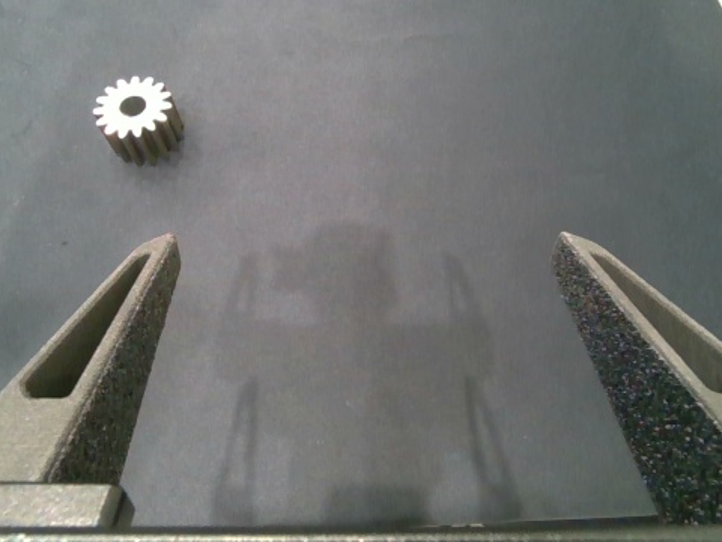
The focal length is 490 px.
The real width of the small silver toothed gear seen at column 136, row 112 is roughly 4 cm.
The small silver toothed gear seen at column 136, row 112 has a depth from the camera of 27 cm.
